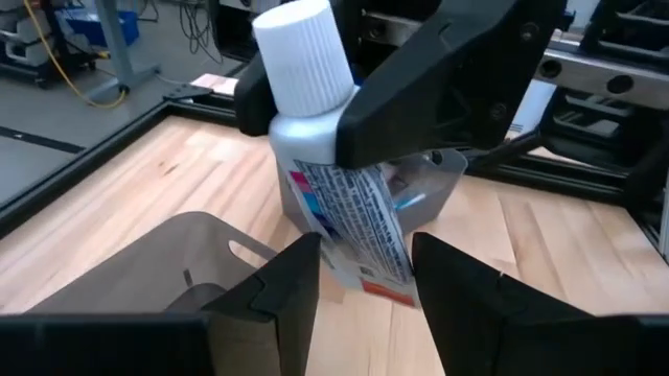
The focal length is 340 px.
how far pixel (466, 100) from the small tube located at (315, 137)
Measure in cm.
6.8cm
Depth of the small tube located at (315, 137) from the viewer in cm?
6.8cm
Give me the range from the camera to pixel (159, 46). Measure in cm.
318.2cm
